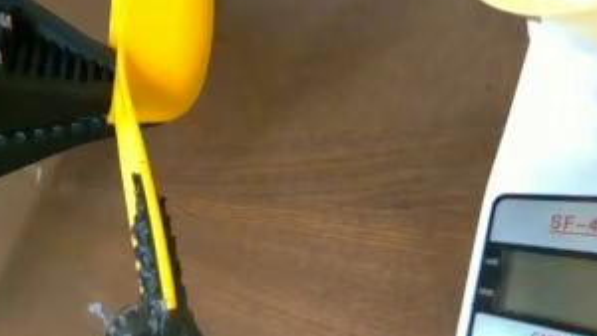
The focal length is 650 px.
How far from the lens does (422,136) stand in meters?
0.328

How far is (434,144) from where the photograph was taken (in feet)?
1.049

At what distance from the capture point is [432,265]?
0.289 m

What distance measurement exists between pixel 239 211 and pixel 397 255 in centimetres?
14.5

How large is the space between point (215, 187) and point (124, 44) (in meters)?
0.294

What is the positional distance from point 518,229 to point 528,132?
0.120 ft

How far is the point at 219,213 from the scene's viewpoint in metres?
0.442

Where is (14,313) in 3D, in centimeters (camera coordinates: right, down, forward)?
(-31.2, 16.4, 68.7)

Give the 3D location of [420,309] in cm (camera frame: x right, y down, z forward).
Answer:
(4.7, 5.6, 28.2)

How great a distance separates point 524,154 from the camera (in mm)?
248

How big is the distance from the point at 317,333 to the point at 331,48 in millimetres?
193

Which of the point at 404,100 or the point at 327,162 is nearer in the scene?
the point at 404,100

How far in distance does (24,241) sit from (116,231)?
0.299m

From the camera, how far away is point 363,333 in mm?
299

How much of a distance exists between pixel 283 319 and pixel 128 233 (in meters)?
0.246

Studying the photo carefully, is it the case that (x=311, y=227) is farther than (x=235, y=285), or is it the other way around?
(x=235, y=285)

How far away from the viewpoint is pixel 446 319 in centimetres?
27.1

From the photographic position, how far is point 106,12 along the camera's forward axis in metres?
0.903

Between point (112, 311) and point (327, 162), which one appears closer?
point (327, 162)

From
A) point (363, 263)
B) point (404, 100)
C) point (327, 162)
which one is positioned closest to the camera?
point (363, 263)

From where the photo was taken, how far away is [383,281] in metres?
0.304

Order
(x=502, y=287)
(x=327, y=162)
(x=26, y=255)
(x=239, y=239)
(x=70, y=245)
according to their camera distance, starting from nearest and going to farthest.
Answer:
(x=502, y=287) < (x=327, y=162) < (x=239, y=239) < (x=70, y=245) < (x=26, y=255)

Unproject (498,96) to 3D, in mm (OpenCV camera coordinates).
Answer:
(85, -32, 304)
